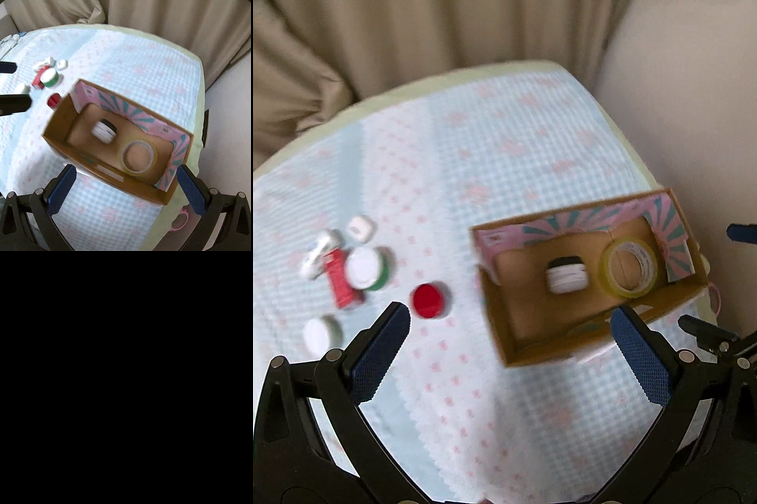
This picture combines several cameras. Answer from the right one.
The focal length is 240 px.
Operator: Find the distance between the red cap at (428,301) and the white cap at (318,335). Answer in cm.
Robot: Approx. 26.5 cm
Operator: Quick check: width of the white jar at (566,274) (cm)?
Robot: Approx. 5.6 cm
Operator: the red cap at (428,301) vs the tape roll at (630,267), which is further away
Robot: The tape roll
